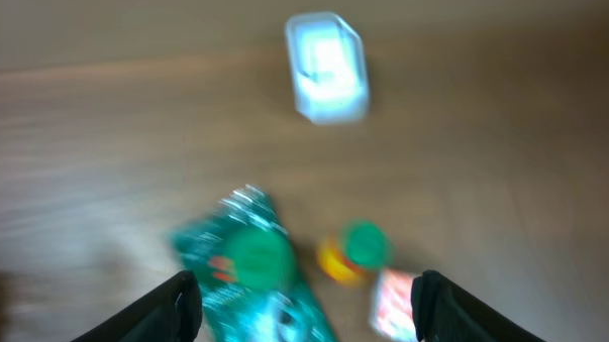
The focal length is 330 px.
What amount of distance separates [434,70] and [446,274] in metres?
0.343

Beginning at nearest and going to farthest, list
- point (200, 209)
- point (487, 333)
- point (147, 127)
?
point (487, 333) < point (200, 209) < point (147, 127)

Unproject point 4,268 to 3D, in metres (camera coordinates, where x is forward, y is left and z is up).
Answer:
(0.427, 0.387, -0.126)

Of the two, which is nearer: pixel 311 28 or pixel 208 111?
pixel 311 28

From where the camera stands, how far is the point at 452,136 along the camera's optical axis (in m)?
0.515

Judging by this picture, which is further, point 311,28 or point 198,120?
point 198,120

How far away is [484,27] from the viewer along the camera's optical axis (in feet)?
1.978

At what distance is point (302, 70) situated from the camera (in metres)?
0.472

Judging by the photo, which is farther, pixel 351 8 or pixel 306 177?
pixel 351 8

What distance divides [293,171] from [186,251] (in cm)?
18.3

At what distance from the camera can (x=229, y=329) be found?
1.285ft

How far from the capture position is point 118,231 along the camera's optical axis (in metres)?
0.448

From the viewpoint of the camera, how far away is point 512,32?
601mm

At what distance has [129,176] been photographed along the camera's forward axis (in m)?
0.480

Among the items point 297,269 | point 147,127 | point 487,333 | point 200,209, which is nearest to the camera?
point 487,333

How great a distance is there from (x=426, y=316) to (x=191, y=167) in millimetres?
445

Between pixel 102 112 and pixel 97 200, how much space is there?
14.7cm

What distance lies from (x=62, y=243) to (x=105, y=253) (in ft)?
0.203

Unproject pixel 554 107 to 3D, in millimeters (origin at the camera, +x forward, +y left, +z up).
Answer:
(541, -425, 108)

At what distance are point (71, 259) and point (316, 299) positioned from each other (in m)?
0.326

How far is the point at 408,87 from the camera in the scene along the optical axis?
54.9 centimetres

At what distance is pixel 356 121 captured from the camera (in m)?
0.522

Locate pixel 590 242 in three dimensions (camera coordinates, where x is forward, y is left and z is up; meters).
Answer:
(0.453, -0.408, -0.102)
